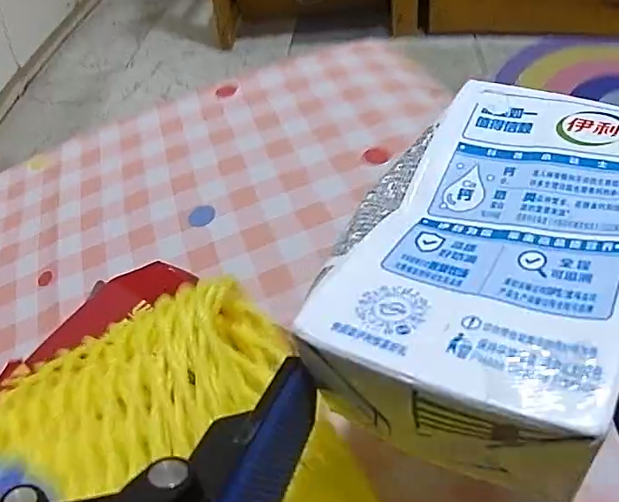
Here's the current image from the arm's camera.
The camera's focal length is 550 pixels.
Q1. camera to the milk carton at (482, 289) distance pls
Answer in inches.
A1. It's 4 in away.

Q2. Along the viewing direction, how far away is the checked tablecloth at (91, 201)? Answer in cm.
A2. Looks like 30 cm.

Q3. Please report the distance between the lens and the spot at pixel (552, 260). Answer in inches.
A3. Somewhere near 4 in.

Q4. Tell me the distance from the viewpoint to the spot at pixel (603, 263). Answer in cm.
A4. That's 10 cm.

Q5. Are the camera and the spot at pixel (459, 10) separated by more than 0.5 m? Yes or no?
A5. Yes.

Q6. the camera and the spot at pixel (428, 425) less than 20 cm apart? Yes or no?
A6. Yes.

